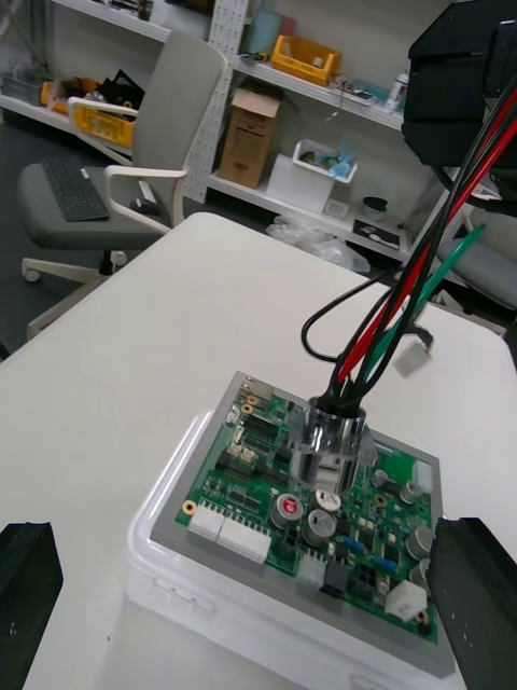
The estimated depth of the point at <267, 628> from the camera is 0.3 m.
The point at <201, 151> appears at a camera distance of 2.6 m.
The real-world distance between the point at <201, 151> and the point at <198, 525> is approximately 2.6 m.
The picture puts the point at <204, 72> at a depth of 1.2 m.
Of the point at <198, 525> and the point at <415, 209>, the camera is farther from the point at <415, 209>.
